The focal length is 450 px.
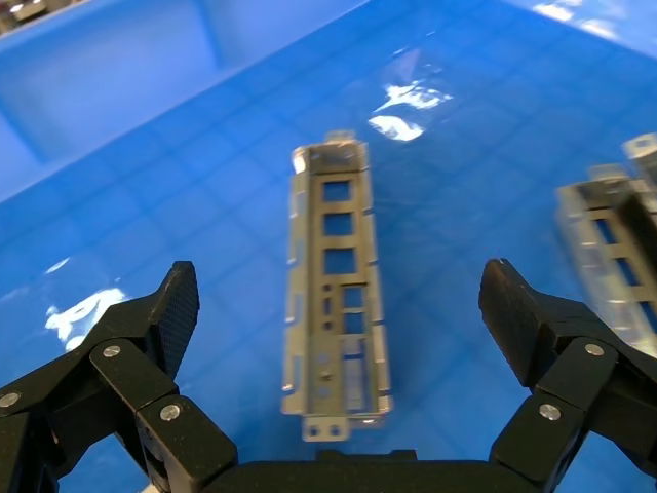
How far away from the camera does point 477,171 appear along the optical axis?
9.29 inches

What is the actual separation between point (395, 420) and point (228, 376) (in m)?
0.069

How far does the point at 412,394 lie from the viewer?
173mm

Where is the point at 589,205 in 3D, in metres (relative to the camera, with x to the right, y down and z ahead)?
(0.118, -0.018, 0.205)

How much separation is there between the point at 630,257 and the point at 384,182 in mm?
114

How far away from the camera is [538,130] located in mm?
249

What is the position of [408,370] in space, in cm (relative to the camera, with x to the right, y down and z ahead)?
(3.1, 4.9, 17.8)

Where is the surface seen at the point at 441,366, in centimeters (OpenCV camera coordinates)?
(4.5, 4.8, 17.9)

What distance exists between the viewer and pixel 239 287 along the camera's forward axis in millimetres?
206

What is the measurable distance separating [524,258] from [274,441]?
0.438ft

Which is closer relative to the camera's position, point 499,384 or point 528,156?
point 499,384

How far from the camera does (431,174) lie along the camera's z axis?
9.33 inches

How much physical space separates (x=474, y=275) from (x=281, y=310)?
87mm

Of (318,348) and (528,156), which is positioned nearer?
(318,348)

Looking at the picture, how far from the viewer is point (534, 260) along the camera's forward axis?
204 mm

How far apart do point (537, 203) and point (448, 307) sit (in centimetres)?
7.5

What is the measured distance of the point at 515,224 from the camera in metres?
0.215

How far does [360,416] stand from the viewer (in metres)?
0.155

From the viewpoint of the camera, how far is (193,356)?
0.188 metres

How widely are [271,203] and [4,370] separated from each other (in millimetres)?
143
